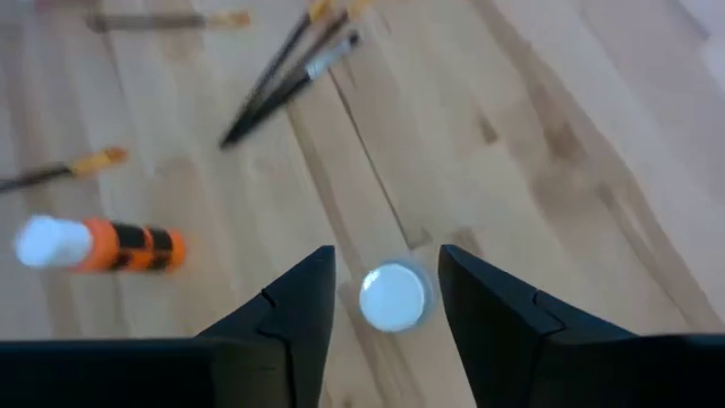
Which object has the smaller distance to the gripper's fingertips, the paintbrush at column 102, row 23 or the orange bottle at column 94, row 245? The orange bottle
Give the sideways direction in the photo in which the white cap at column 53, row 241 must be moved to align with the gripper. Right
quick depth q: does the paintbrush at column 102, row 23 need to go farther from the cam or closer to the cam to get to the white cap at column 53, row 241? Closer
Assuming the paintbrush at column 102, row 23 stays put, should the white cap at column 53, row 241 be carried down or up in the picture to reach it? Up
